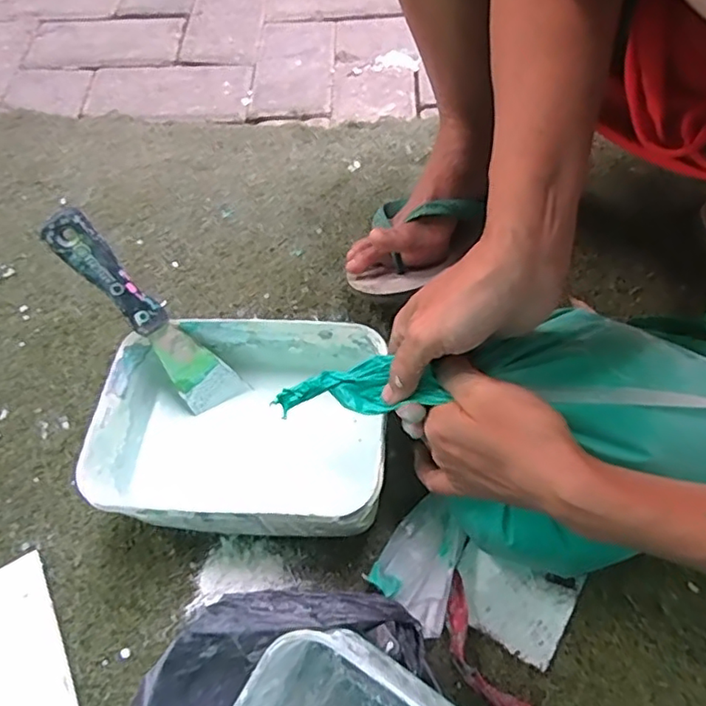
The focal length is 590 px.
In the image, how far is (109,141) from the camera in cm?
68.9

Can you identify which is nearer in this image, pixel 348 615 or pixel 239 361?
pixel 348 615

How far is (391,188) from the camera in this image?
60.5cm

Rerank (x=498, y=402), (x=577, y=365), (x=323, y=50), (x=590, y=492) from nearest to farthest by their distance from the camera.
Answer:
(x=590, y=492) → (x=498, y=402) → (x=577, y=365) → (x=323, y=50)

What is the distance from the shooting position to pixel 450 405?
32.8 centimetres

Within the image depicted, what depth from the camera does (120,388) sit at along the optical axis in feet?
1.398

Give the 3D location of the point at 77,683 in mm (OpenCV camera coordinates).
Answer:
(-181, 218, 406)

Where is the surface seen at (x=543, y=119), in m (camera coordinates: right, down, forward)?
(0.103, -0.127, 0.310)

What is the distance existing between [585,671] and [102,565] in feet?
1.111

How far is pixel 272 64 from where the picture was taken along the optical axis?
2.468 ft

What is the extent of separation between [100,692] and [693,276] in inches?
22.29

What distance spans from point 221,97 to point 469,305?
56.3cm

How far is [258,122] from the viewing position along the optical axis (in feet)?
2.283

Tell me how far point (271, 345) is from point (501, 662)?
0.267 meters

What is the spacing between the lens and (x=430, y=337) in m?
0.304

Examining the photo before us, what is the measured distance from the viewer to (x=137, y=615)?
421mm

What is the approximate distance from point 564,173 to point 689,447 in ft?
0.561

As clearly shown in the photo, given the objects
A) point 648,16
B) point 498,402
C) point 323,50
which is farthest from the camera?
point 323,50

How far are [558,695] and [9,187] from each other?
0.694 meters

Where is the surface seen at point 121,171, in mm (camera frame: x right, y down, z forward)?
(-255, -201, 654)

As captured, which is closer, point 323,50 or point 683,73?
point 683,73

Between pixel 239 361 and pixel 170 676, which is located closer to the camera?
pixel 170 676

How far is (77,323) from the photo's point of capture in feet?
1.809
